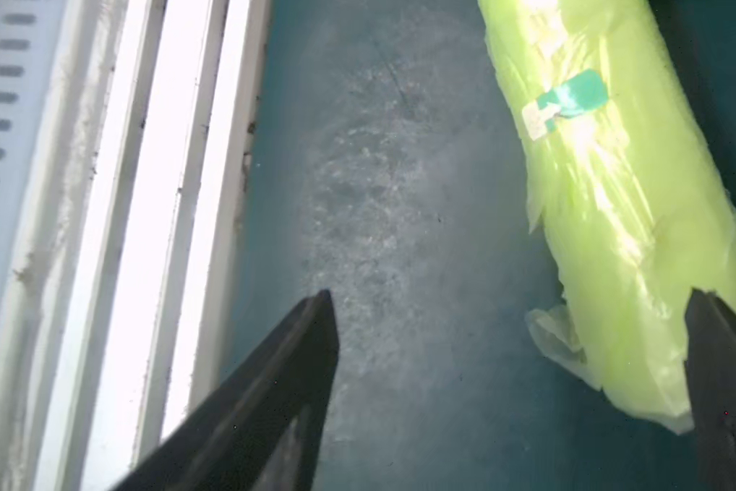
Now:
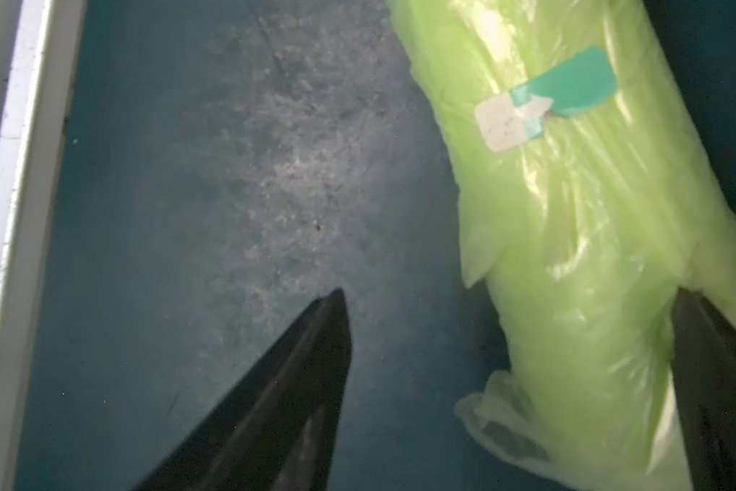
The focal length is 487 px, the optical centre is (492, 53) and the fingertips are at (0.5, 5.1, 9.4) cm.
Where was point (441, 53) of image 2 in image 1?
[515, 77]
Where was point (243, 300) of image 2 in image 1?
[385, 280]
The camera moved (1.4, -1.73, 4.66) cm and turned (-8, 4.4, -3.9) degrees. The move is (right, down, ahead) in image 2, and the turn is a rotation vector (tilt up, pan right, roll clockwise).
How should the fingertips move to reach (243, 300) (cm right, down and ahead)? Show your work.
In image 1: (385, 280)
Lens distortion: small
Without the rotation = (385, 280) rotated by (8, -4.4, 3.9) degrees = (339, 197)
Shift in y = 197 - 300 = -103 px
Pixels from centre = 197 - 53 = 144 px
Depth = (focal length · move down - pixels from centre · move ahead) / shift = (487 · (-1.73) - 144 · 4.66) / (-103) = (-842.51 - 671.04) / (-103) = -1513.55 / (-103) = 14.7 cm
Right of the camera ≈ -7.6 cm
Down from the camera ≈ 7.0 cm
Offset = (right, down, depth) - fingertips = (-7.6, 7.0, 14.7) - (0.5, 5.1, 9.4) = (-8.1, 1.9, 5.3) cm
Would closing now pinch that exact spot? no
